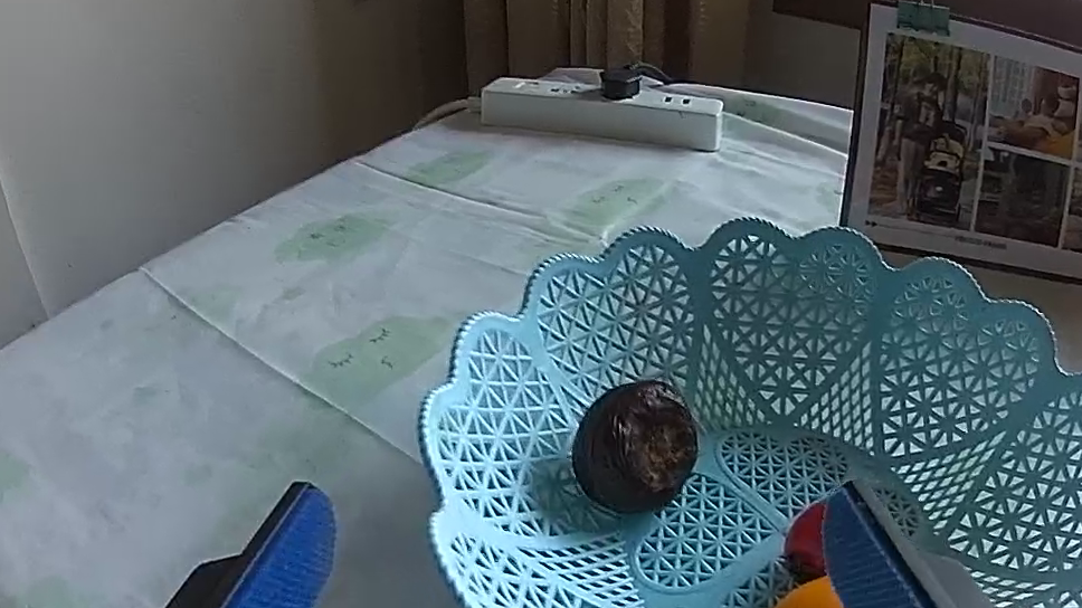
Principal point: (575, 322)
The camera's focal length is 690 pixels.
Q1. so where's the white power strip relative to the camera? x, y, z please, in inches, axes x right, y forward, z up.
A1. -0.5, 20.0, 6.0

